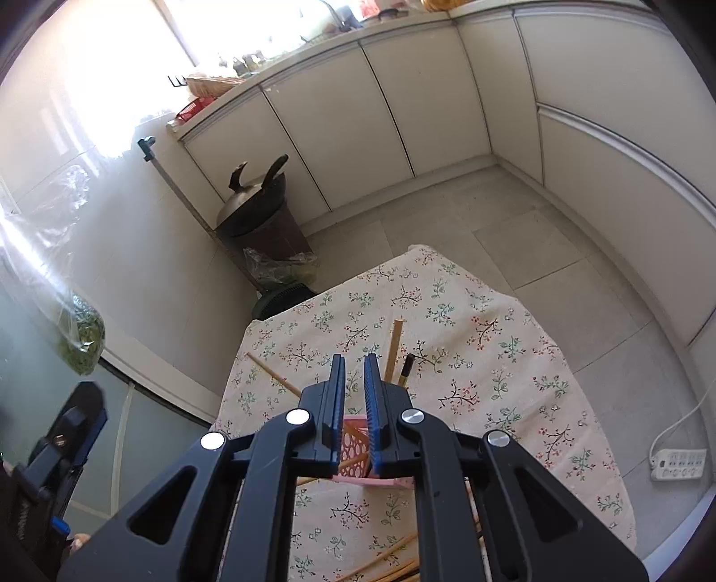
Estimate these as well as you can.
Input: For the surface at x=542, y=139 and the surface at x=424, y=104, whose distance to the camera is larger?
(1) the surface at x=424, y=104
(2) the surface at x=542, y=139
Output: 1
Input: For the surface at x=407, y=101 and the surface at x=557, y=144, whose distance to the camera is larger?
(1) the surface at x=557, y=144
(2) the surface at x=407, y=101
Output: 2
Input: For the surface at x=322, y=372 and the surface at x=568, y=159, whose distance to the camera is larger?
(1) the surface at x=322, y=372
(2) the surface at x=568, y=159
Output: 2
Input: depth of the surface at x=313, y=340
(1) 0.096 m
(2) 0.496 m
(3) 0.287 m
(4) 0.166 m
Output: 2
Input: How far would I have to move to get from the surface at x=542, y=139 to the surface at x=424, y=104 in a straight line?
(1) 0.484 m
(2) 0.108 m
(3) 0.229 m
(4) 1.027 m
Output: 1
